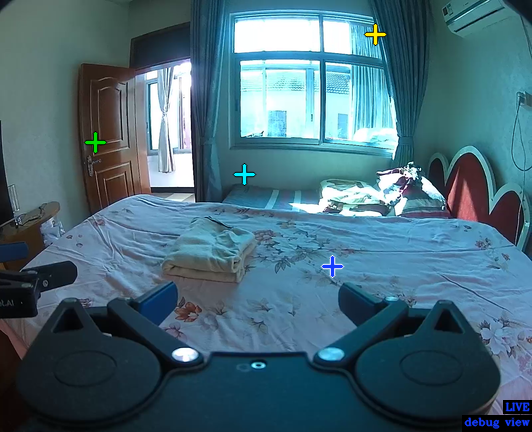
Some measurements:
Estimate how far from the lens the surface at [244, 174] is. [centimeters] Approximately 246 cm.
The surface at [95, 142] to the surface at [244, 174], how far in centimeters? My estimate is 158 cm.
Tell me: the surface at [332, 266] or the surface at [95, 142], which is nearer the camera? The surface at [332, 266] is in front.
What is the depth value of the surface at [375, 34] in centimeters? Close to 175 cm.
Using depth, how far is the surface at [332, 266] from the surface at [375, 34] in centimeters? Close to 255 cm.
